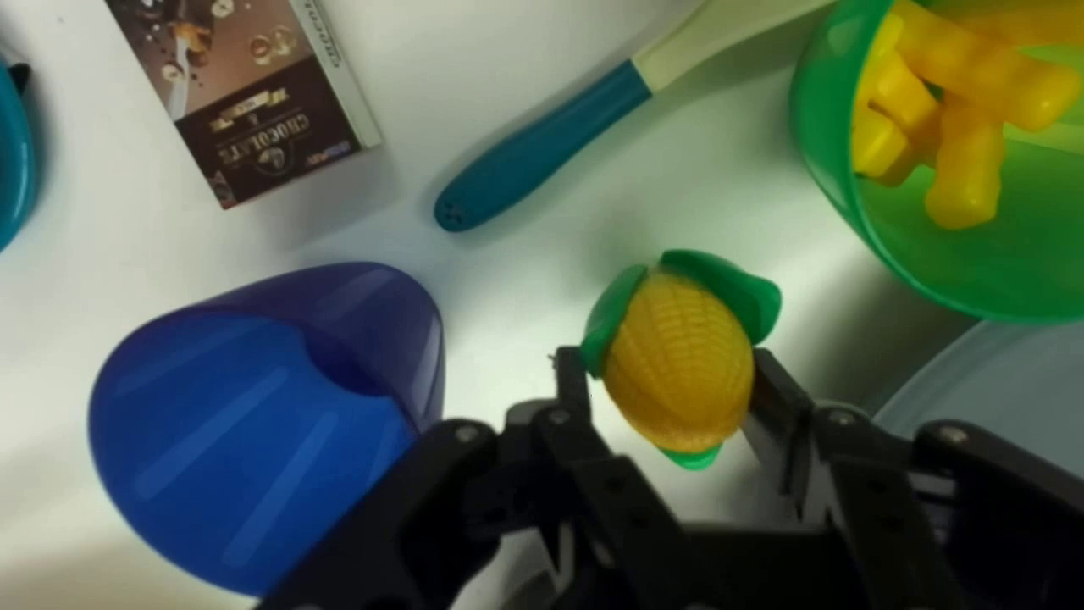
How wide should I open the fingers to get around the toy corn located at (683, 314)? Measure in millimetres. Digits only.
46
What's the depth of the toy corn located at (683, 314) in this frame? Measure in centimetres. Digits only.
15.2
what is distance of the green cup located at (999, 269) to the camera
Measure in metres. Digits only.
0.133
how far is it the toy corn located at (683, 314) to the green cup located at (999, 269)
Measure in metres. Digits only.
0.067
